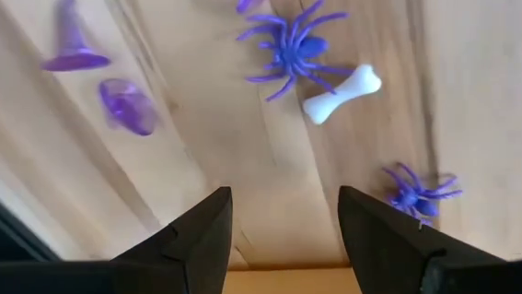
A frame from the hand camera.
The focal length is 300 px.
Stitching this image onto the left end of a panorama, would the witch hat at (73, 48) sit nearer the stitch line than the far edge? Answer: No.
The witch hat at (73, 48) never gets reached by a sideways scan starting at the image centre if the scan goes which way, left or right? Answer: Right.
If something struck the small white bone at (341, 92) on its left as seen in the photo, would the small white bone at (341, 92) move toward the middle or the edge of the frame? Answer: The edge.
